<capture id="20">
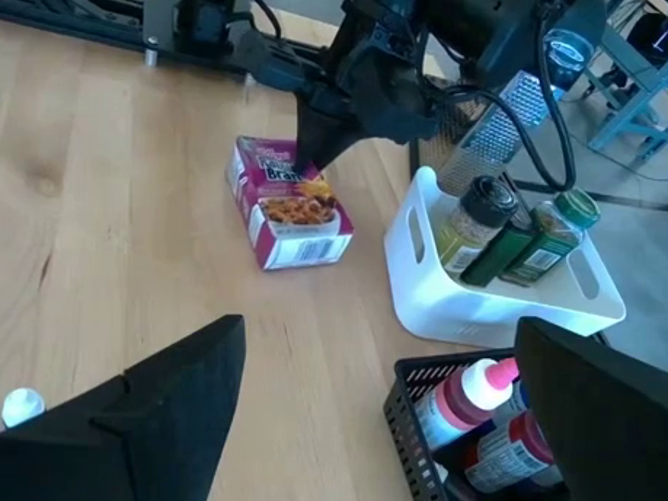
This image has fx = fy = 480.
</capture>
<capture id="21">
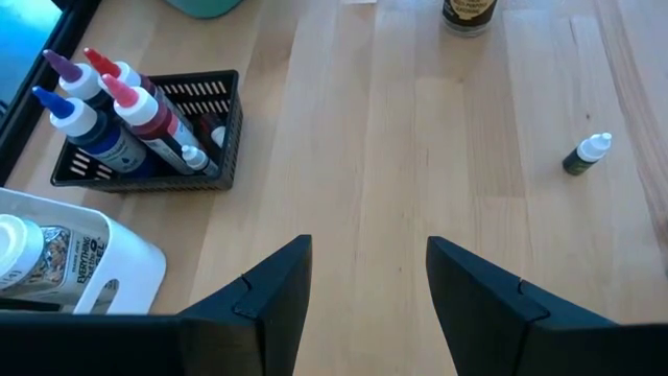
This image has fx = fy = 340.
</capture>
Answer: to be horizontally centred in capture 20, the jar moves left.
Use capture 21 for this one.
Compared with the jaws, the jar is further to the left in the image.
